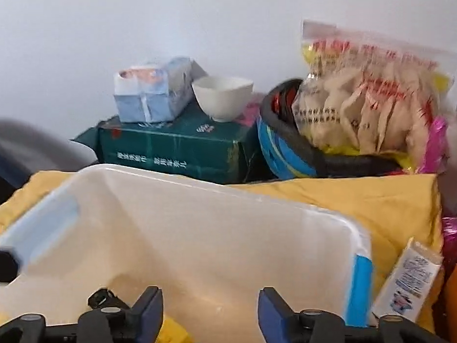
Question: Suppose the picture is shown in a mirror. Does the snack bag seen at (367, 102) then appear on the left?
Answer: yes

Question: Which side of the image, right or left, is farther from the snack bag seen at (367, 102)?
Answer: left

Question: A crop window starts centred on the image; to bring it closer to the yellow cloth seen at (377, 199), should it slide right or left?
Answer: right

